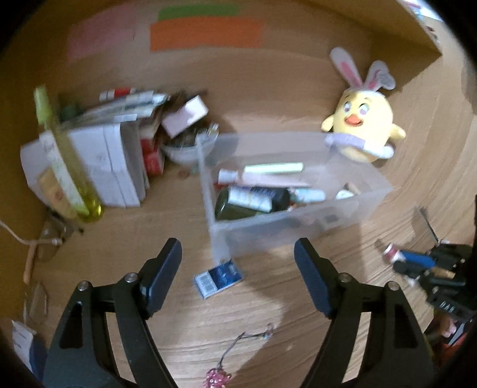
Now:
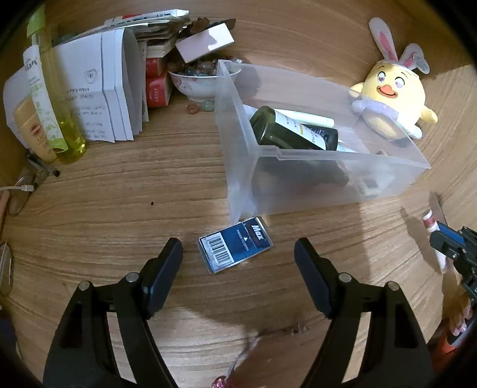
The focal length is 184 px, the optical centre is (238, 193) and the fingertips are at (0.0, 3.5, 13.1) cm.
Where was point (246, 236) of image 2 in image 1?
[225, 273]
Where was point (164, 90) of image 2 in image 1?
[158, 161]
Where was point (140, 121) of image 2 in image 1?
[143, 190]
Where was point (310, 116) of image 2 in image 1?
[281, 165]
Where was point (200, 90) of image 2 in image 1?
[186, 159]
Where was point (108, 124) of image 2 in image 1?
[119, 194]
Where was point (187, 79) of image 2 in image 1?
[175, 150]
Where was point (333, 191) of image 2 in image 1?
[294, 232]
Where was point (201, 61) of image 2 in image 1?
[184, 133]
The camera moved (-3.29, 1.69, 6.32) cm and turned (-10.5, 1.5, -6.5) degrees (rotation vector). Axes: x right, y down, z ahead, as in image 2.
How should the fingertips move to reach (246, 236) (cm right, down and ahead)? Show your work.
Match in image 1: (225, 273)
Lens distortion: small
With the camera's turn undone = (225, 273) rotated by (10.5, -1.5, 6.5) degrees = (214, 234)
Disparity in x = 214 − 246 = -32 px
Pixels from centre = 214 − 238 = -24 px
Depth = (focal length × move right − pixels from centre × move ahead) / disparity = (184 × (-3.29) − (-24) × 6.32) / (-32) = (-605.36 − (-151.68)) / (-32) = -453.68 / (-32) = 14.2 cm
Right of the camera = (x − centre x) × depth / focal length = (246 − 238) × 14.2 / 184 = 0.6 cm
Down from the camera = (y − centre y) × depth / focal length = (236 − 193) × 14.2 / 184 = 3.3 cm
Offset = (right, down, depth) − fingertips = (0.6, 3.3, 14.2) − (0.0, 3.5, 13.1) = (0.6, -0.2, 1.1) cm
Between the fingers? maybe
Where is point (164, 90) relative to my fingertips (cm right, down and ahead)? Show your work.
Match in image 1: (158, 161)
Lens distortion: too large to triangulate
Depth by eye ≈ 19.3 cm
Right of the camera ≈ -9.4 cm
Down from the camera ≈ -13.1 cm
Offset = (right, down, depth) − fingertips = (-9.4, -13.1, 19.3) − (0.0, 3.5, 13.1) = (-9.4, -16.6, 6.2) cm
Between the fingers? no
